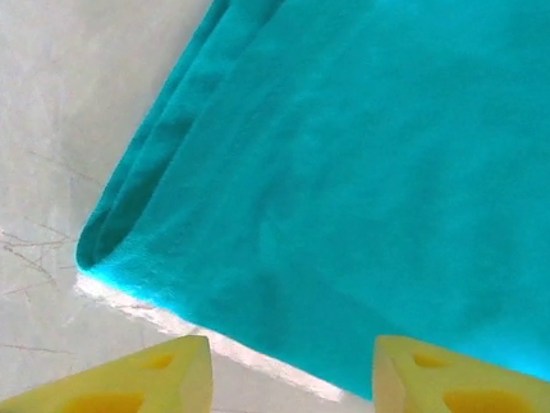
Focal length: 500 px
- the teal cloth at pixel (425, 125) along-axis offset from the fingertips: 6 centimeters
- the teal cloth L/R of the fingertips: Right
